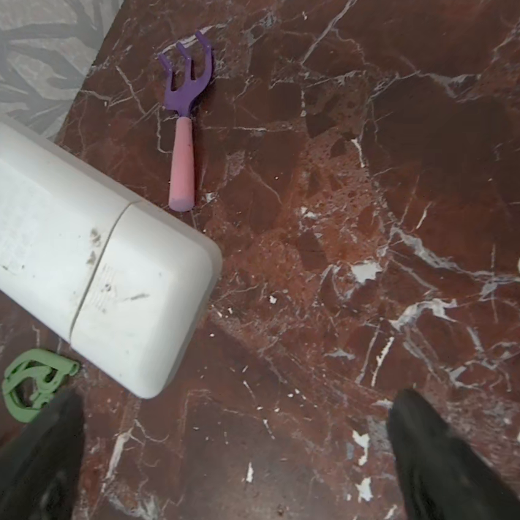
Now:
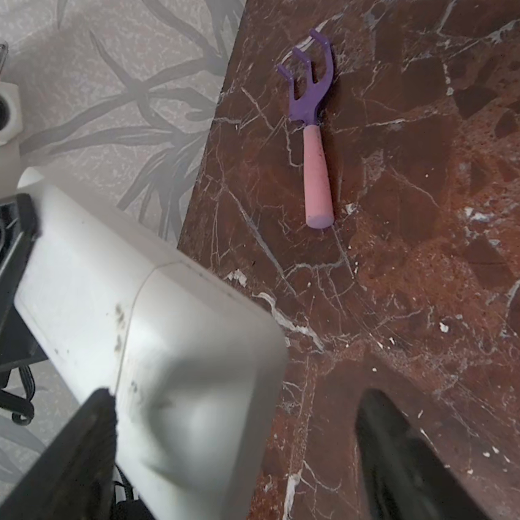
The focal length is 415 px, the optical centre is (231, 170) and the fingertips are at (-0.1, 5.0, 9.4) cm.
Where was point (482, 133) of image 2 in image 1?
[321, 151]
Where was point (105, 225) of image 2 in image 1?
[70, 165]
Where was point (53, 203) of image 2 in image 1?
[3, 139]
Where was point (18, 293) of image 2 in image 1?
out of view
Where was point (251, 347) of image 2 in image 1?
[211, 265]
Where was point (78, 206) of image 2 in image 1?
[35, 145]
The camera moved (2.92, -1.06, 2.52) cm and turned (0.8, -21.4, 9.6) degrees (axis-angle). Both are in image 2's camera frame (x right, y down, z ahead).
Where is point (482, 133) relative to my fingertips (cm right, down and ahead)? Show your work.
Match in image 1: (321, 151)
Lens distortion: small
Without the rotation = (321, 151) rotated by (-0.8, 21.4, -9.6) degrees = (501, 122)
Parallax in x = 501 - 482 = 19 px
Pixels from centre = 501 - 231 = 270 px
Depth = (focal length * move right - pixels from centre * move ahead) / parallax = (415 * 2.92 - 270 * 2.52) / 19 = (1211.8 - 680.4) / 19 = 531.4 / 19 = 28.0 cm
Right of the camera ~ 17.1 cm
Down from the camera ~ -2.3 cm
From the fingertips = (right, down, depth) - fingertips = (17.1, -2.3, 28.0) - (-0.1, 5.0, 9.4) = (17.2, -7.3, 18.6) cm
If I closed now, would that point be between the fingertips? no
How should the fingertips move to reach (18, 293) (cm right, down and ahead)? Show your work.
Match in image 1: out of view, so can't triangulate
Estimated depth ~ 15.5 cm
Right of the camera ~ -7.9 cm
Down from the camera ~ 4.3 cm
From the fingertips = (right, down, depth) - fingertips = (-7.9, 4.3, 15.5) - (-0.1, 5.0, 9.4) = (-7.8, -0.7, 6.1) cm
If I closed now, would that point be between the fingertips? no
